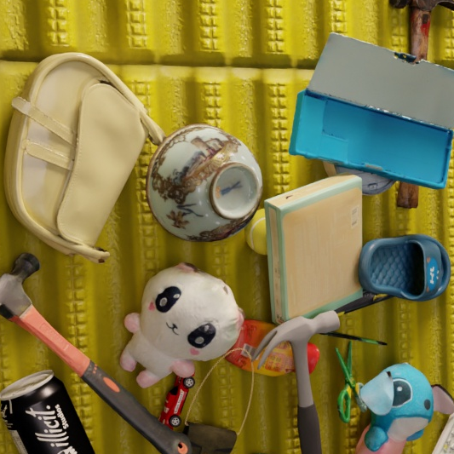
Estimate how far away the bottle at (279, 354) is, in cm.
110.9
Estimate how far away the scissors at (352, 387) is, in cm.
116.6
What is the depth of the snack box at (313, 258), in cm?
108.3
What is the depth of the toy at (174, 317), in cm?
103.0
